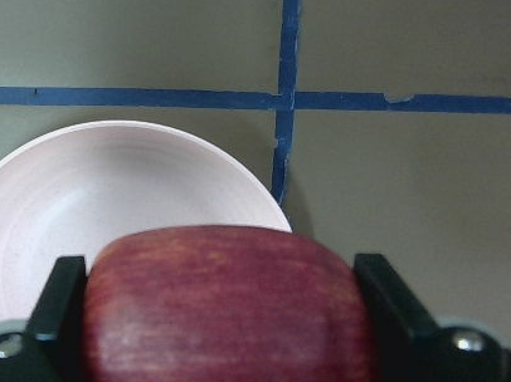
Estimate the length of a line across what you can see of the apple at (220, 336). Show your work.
Actual size ≈ 6.3 cm
Endpoints: (83, 336), (371, 336)
Size in the image = 371 - 83 = 288 px
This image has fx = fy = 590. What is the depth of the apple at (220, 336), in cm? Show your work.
Depth = focal length · actual size / size in the image = 590 · 6.3 / 288 = 12.9 cm
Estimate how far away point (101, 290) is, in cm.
13.4
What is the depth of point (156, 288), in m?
0.13
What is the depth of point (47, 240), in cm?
33.1
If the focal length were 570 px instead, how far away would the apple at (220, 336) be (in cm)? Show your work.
Depth = focal length · actual size / size in the image = 570 · 6.3 / 288 = 12.5 cm
